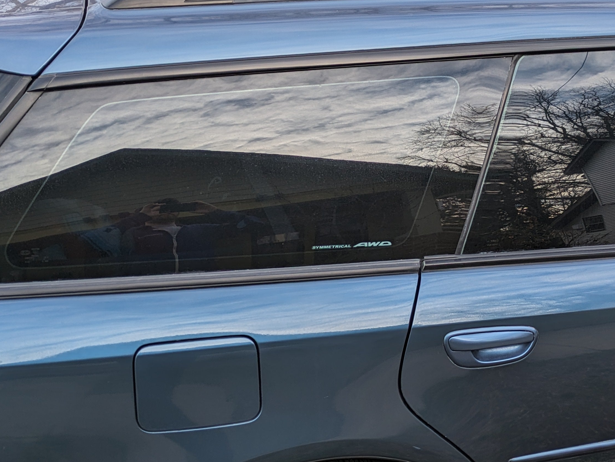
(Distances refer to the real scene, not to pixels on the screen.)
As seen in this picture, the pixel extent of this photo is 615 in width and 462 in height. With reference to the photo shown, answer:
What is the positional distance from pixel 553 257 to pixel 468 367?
332mm

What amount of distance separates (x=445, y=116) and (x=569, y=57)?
0.35 meters

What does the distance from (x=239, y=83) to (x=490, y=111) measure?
22.3 inches

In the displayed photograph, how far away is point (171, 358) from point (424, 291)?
547 mm

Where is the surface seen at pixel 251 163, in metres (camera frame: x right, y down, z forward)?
(-0.12, -0.14, 2.01)

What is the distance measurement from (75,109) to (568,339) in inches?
46.3

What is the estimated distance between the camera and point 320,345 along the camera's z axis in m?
1.96

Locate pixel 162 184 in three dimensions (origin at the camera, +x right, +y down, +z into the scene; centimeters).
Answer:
(-29, -10, 199)

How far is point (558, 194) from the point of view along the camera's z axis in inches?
84.5

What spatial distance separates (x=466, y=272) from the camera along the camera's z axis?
208 cm

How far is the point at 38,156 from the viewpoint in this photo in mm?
1940

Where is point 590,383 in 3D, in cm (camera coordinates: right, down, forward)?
(67, 36, 215)

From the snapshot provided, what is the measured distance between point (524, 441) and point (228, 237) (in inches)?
33.1

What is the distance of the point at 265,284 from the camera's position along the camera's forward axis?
199 centimetres

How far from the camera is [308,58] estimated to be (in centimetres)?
203

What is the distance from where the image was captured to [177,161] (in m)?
1.99

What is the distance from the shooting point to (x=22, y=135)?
1.94m

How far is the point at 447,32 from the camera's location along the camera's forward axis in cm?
210
